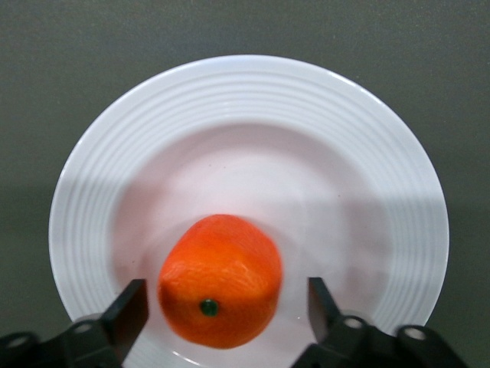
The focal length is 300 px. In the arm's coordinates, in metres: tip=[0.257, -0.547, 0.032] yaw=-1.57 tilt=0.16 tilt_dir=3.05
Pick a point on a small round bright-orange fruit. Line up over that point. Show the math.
Small round bright-orange fruit: pixel (221, 289)
Going straight down, the gripper lands at: (228, 299)
Offset right in the picture ≈ -0.001 m
Offset up in the picture ≈ 0.022 m
Picture right, in the arm's axes = (cos(yaw), sin(yaw)) = (cos(-1.57), sin(-1.57)) = (0.001, -1.000)
Picture up, in the arm's axes = (-sin(yaw), cos(yaw)) = (1.000, 0.001)
Move = offset right * picture right + offset up * picture up = -0.001 * (0.001, -1.000) + 0.022 * (1.000, 0.001) = (0.022, 0.001) m
Goal = tip + move = (0.257, -0.547) + (0.022, 0.001) = (0.279, -0.546) m
Length of the move = sqrt(0.022^2 + 0.001^2) = 0.022 m
Lined up already (within 0.02 m)? 0.022 >= 0.02, so no
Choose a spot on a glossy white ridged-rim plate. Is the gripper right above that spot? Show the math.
Glossy white ridged-rim plate: pixel (115, 154)
Going straight down, the gripper lands at: (228, 299)
Offset right in the picture ≈ -0.057 m
Offset up in the picture ≈ 0.081 m
Picture right, in the arm's axes = (cos(yaw), sin(yaw)) = (cos(-1.57), sin(-1.57)) = (0.001, -1.000)
Picture up, in the arm's axes = (-sin(yaw), cos(yaw)) = (1.000, 0.001)
Move = offset right * picture right + offset up * picture up = -0.057 * (0.001, -1.000) + 0.081 * (1.000, 0.001) = (0.081, 0.057) m
Goal = tip + move = (0.257, -0.547) + (0.081, 0.057) = (0.338, -0.490) m
Length of the move = sqrt(0.081^2 + 0.057^2) = 0.099 m
Lined up (within 0.02 m)? 0.099 >= 0.02, so no
